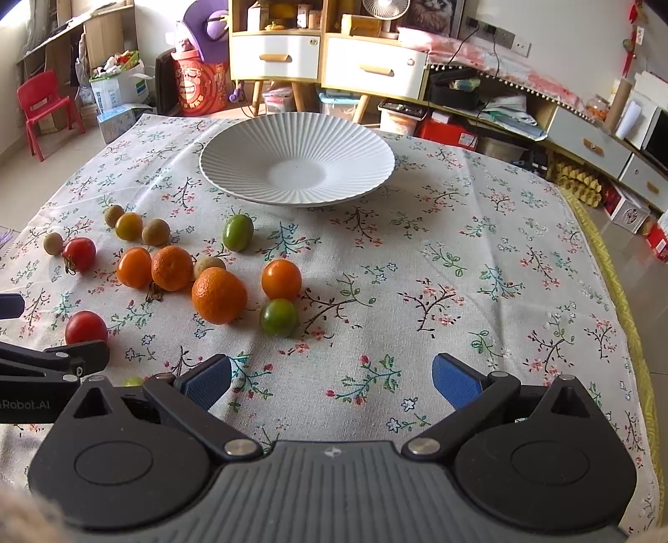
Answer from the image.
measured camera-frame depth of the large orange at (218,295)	7.7 inches.
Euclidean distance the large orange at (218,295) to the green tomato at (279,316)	1.7 inches.
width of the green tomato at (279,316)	1.1 inches.
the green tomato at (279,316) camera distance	8.1 inches.
